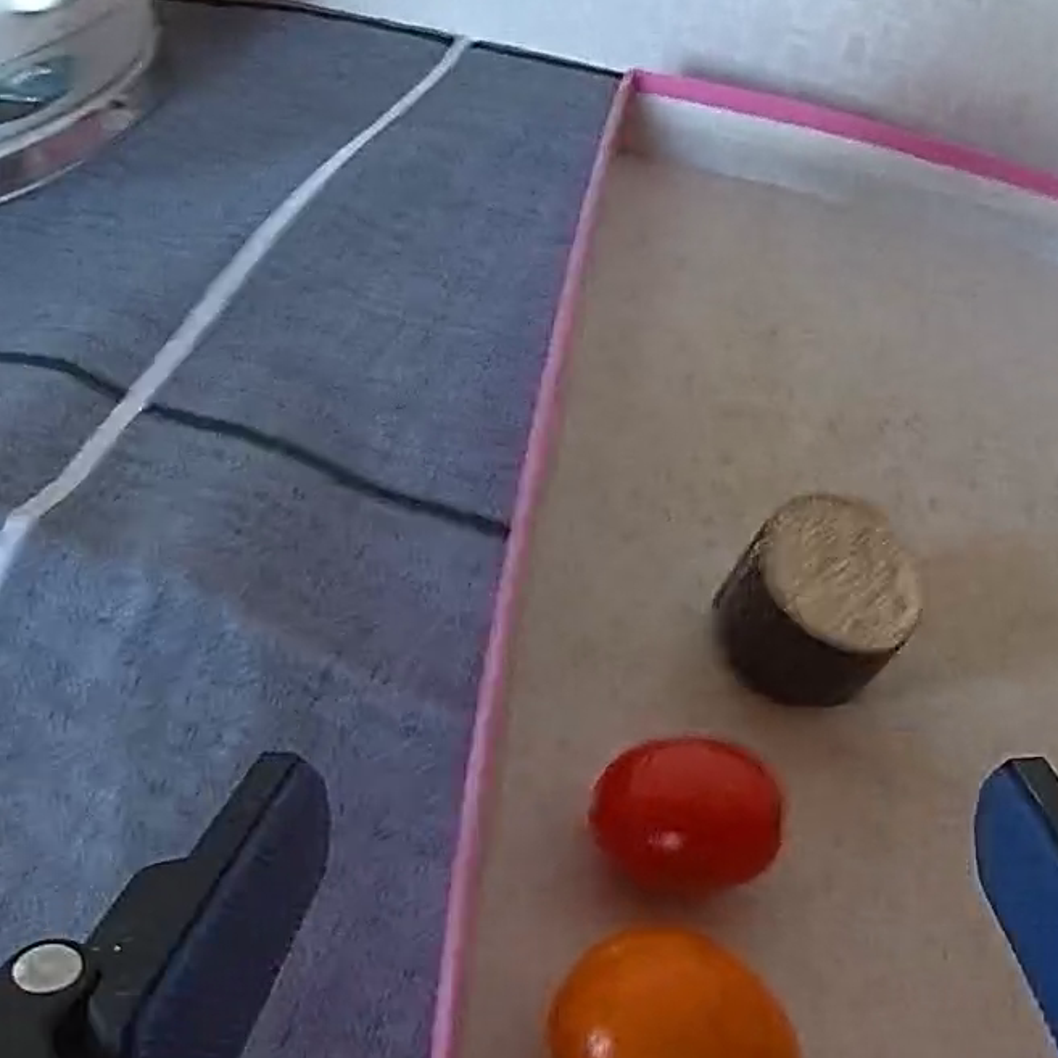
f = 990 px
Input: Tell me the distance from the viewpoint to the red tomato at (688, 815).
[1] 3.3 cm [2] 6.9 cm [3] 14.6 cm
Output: 3
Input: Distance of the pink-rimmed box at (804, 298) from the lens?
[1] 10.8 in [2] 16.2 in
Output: 1
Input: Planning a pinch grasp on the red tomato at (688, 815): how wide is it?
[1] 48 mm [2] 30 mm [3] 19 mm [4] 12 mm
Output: 2
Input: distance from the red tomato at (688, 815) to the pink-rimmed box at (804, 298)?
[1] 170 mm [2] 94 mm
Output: 1
